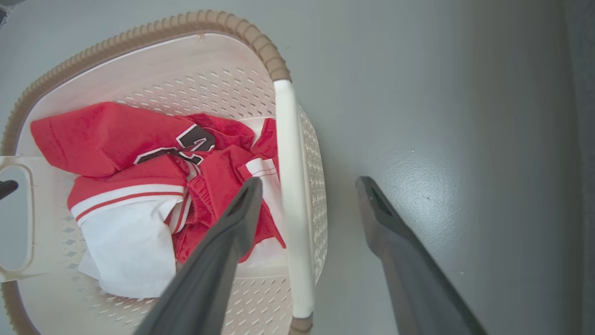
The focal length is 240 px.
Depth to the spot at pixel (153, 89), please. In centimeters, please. 18.1
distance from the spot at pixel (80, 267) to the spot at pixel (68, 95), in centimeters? 16.5
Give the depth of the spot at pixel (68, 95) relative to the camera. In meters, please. 0.167
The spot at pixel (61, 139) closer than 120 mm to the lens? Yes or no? No
